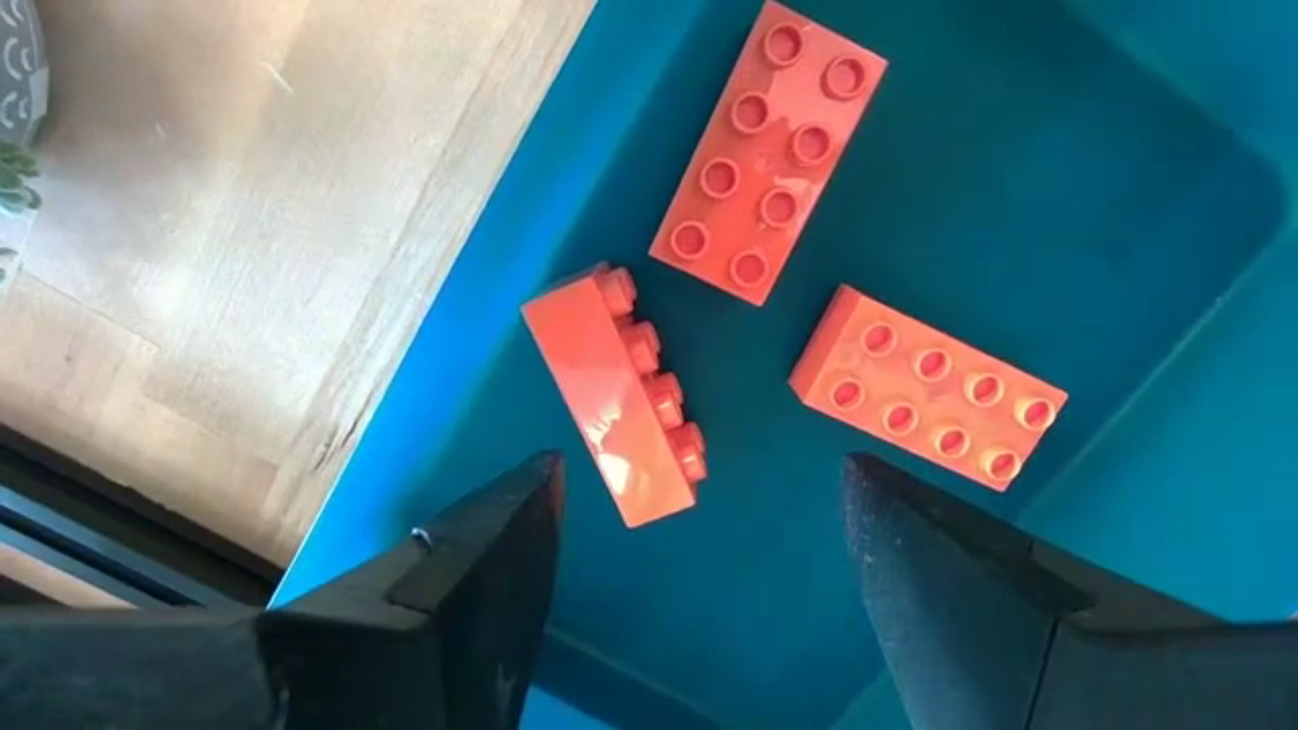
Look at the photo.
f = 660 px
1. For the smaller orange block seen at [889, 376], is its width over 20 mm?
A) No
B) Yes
B)
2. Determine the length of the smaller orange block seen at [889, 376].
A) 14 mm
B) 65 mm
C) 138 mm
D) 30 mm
B)
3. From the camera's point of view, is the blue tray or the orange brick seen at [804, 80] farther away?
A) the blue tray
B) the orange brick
A)
